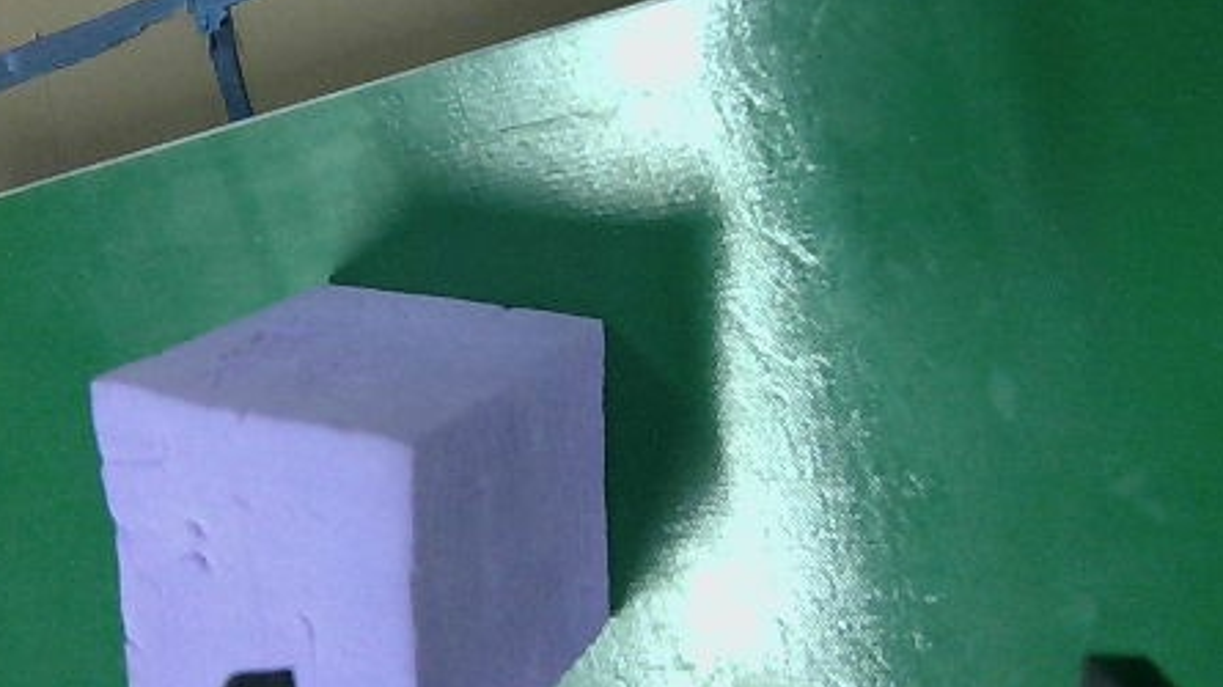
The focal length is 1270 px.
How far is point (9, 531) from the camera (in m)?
0.291
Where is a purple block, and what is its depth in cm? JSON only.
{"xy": [361, 537], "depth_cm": 17.7}
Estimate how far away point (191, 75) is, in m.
0.334
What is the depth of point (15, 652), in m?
0.299
